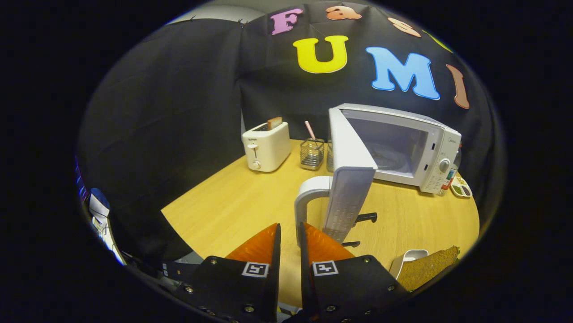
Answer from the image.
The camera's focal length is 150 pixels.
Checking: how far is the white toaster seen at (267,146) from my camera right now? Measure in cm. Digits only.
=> 47.0
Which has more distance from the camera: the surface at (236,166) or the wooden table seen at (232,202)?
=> surface at (236,166)
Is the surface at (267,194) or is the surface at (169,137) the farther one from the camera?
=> surface at (169,137)
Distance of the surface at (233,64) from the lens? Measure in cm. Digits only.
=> 67.4
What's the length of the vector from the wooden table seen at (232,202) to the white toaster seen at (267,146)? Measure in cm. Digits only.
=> 23.0
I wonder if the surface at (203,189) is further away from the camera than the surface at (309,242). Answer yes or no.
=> Yes
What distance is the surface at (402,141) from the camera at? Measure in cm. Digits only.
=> 44.6
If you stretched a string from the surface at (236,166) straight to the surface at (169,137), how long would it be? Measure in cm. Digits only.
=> 42.4
